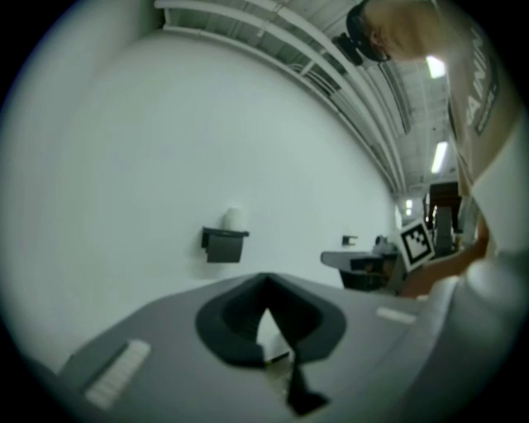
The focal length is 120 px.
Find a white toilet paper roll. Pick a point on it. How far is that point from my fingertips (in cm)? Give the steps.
Where the fingertips would meet: pixel (273, 268), depth: about 11.0 cm
White toilet paper roll: pixel (234, 218), depth: about 47.1 cm
Forward = object depth - fingertip depth = 47.1 - 11.0 = 36.1 cm
Right of the fingertips: about -12.7 cm
Down from the fingertips: about -2.5 cm
Distance = sqrt(forward^2 + right^2 + down^2) = sqrt(36.1^2 + (-12.7)^2 + (-2.5)^2) = 38.4 cm
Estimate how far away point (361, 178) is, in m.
1.375
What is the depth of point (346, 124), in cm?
130.2
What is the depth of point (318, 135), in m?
0.928
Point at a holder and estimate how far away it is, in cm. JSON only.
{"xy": [225, 244], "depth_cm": 43.5}
